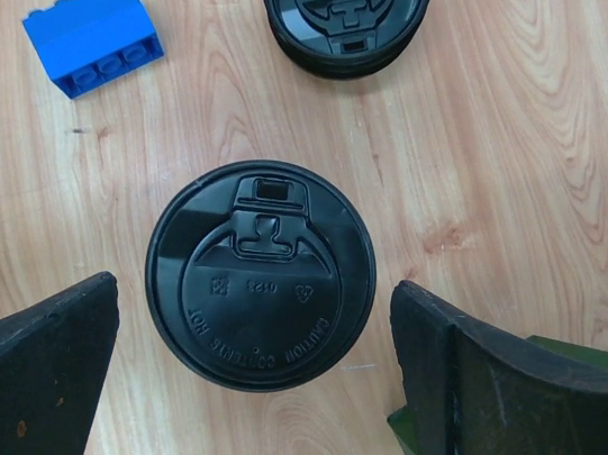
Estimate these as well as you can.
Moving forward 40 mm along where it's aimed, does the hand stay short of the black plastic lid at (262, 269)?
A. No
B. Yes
A. No
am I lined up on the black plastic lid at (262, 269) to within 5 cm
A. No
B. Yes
B. Yes
